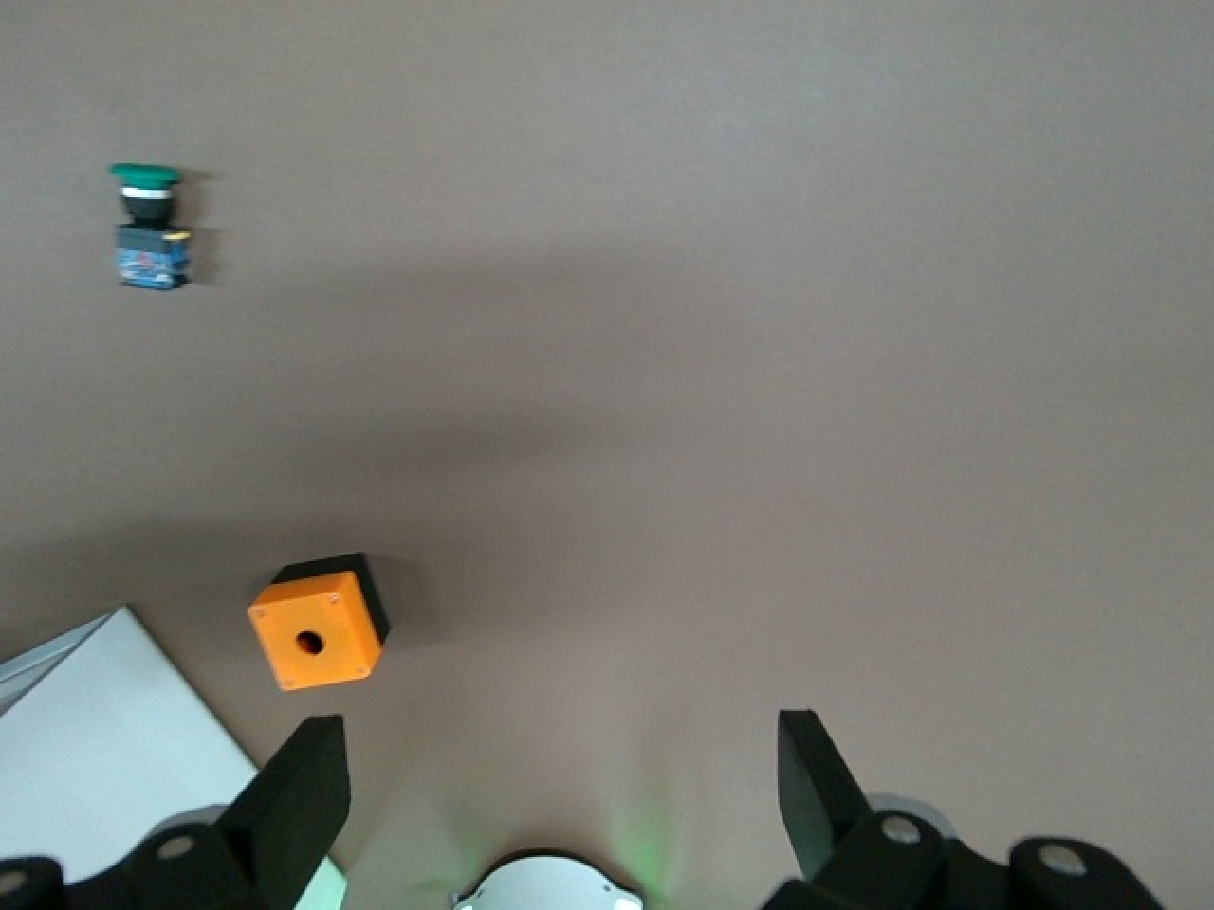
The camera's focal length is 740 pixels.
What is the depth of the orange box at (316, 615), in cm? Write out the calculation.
Physical size ≈ 10.1 cm
Opposite edges: (298, 563), (340, 681)
Apparent size = √((340 - 298)² + (681 - 563)²) = 125 px
Distance from the camera = focal length · physical size / apparent size = 740 · 10.1 / 125 = 59.8 cm
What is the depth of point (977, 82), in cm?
47.8
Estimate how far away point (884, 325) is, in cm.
53.5
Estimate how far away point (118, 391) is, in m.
0.547
